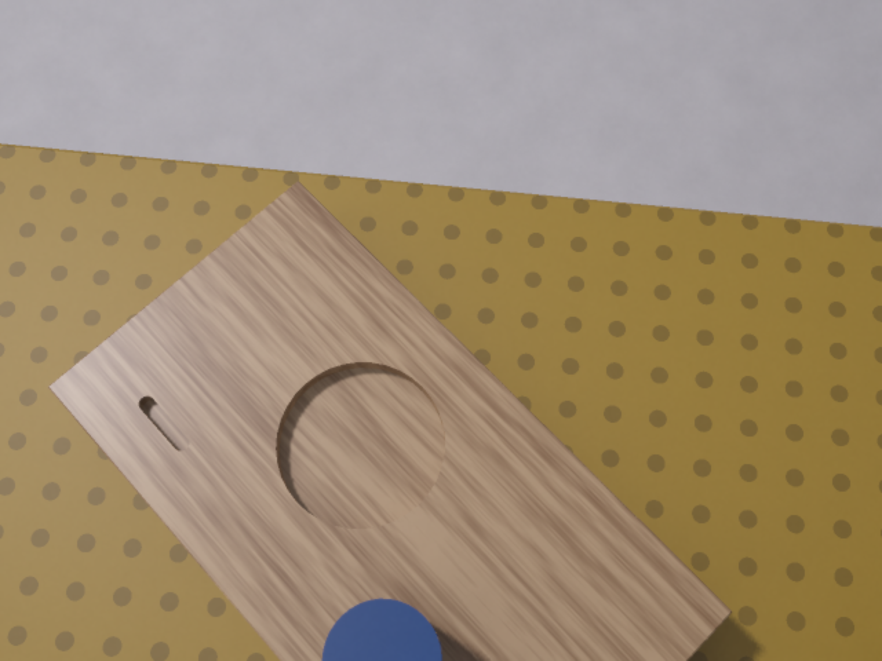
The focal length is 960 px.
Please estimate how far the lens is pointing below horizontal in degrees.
Around 72 degrees
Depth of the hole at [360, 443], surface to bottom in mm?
Around 7 mm
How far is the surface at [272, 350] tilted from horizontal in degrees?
Around 0 degrees
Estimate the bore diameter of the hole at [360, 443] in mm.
Around 54 mm
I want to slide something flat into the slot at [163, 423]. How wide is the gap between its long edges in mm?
Around 5 mm
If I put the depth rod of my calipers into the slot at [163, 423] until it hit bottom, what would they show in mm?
Around 5 mm
